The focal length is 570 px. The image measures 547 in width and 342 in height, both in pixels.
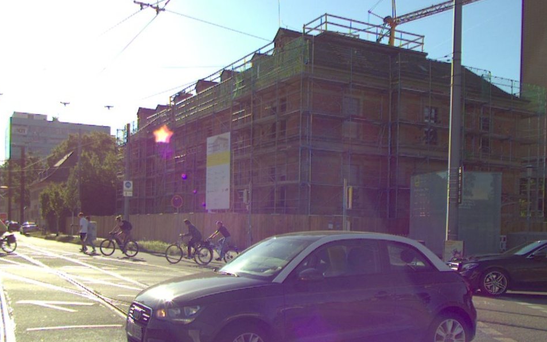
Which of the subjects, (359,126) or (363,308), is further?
(359,126)

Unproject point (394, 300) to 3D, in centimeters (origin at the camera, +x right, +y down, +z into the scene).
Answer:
(120, 125, 574)

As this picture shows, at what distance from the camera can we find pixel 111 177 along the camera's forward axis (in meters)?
72.2

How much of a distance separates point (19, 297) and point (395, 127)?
1236 inches

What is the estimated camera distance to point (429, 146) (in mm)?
38996

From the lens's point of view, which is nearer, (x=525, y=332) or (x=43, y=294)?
(x=525, y=332)

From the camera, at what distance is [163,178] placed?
2252 inches

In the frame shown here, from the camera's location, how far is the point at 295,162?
35288 millimetres

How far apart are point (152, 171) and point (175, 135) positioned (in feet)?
30.9

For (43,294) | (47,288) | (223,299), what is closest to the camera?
(223,299)

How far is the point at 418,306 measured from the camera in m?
5.95

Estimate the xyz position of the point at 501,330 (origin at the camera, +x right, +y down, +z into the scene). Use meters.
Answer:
(3.20, 2.18, 8.18)

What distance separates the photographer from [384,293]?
18.9ft

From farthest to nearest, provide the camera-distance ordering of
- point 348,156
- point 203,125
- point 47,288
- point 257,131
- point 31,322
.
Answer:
point 203,125 → point 257,131 → point 348,156 → point 47,288 → point 31,322

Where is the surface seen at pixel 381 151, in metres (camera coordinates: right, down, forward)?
(6.67, -1.12, 36.71)

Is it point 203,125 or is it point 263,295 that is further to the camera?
point 203,125

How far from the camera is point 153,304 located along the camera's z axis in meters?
5.36

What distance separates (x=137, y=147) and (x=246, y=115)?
24.8 meters

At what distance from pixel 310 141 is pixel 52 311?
89.5 feet

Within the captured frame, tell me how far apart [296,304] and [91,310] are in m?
4.83

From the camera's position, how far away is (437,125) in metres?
40.2

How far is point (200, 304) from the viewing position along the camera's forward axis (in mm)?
5085

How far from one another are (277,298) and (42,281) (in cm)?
923
